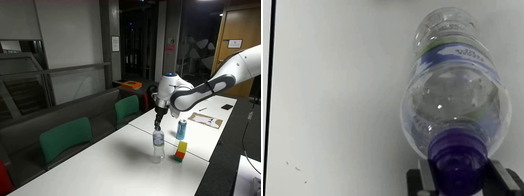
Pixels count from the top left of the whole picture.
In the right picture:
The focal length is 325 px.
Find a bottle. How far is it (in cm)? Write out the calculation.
Pixel: (456, 95)
Edges: (401, 125), (500, 81)
Apparent size = sqrt((500 - 401)**2 + (125 - 81)**2) = 108 px
Actual size ~ 6.7 cm
Distance from the camera = focal length * actual size / apparent size = 325 * 6.7 / 108 = 20.2 cm
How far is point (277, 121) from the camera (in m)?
0.489
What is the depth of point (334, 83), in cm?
44.8
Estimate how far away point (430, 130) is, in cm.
19.3
